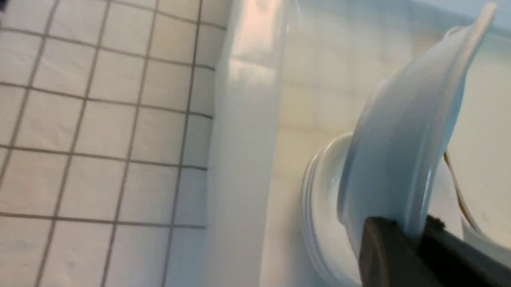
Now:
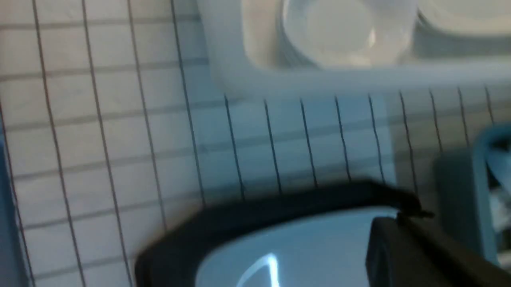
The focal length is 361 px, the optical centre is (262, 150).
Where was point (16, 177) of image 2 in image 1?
out of view
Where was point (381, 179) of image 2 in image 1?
out of view
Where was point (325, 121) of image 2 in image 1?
out of view
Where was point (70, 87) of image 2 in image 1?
[29, 247]
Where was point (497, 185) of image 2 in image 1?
out of view
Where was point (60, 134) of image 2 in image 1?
out of view
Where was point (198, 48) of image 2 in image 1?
[204, 224]
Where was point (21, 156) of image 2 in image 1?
out of view
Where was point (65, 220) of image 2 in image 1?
out of view
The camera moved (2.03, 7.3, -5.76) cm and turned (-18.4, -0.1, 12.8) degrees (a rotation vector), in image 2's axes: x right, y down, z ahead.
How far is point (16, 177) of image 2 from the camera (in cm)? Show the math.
In image 1: out of view, so can't triangulate
Depth: about 30.2 cm
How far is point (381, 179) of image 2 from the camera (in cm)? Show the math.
In image 1: out of view, so can't triangulate
Depth: about 40.0 cm
